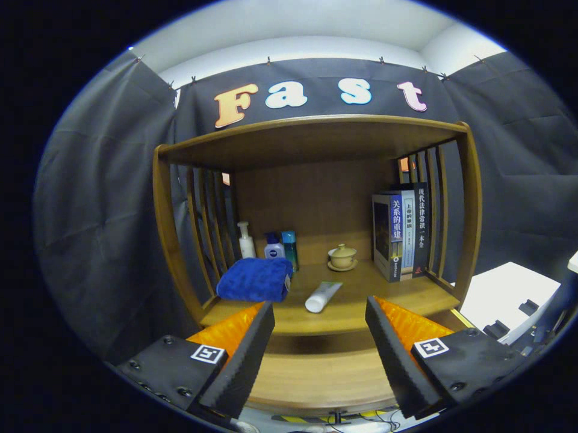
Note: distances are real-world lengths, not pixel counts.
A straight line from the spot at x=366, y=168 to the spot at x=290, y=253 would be 41.2 centimetres long.
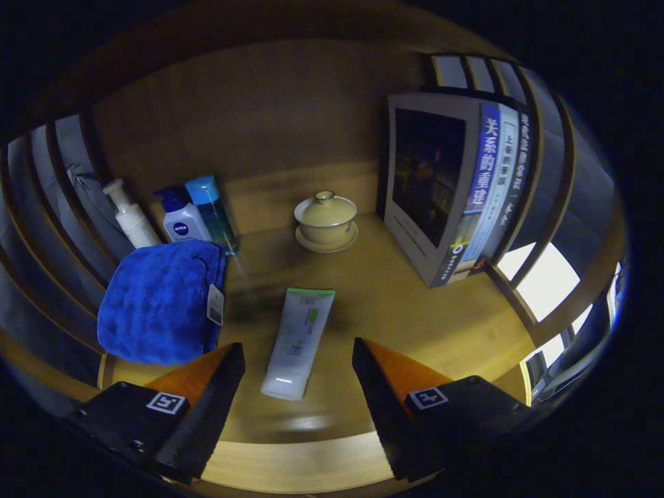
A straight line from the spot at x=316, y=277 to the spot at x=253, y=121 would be 29.4 centimetres long.
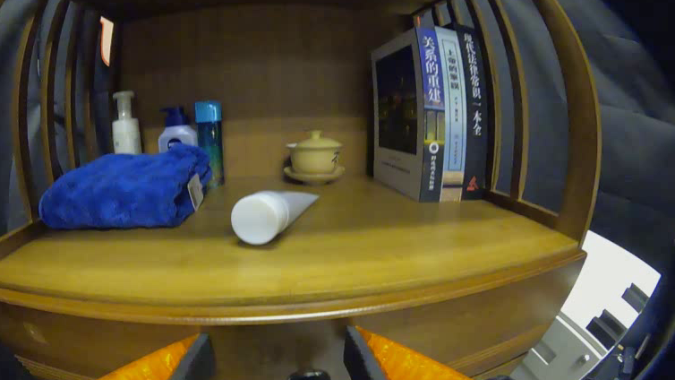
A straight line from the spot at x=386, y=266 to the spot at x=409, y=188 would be 22.2 centimetres long.
